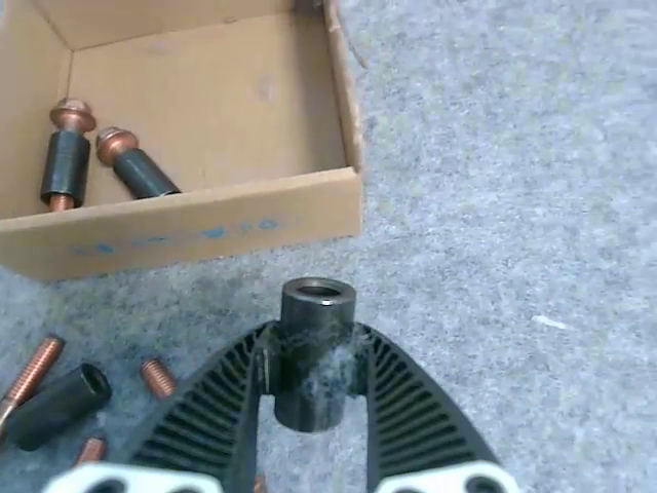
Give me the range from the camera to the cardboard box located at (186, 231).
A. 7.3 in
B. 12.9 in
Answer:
A.
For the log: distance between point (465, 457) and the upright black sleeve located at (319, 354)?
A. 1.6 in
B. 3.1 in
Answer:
A.
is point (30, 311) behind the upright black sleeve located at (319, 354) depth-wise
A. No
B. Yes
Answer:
B.
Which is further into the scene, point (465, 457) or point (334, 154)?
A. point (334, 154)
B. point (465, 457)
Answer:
A.
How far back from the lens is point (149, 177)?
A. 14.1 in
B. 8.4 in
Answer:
B.
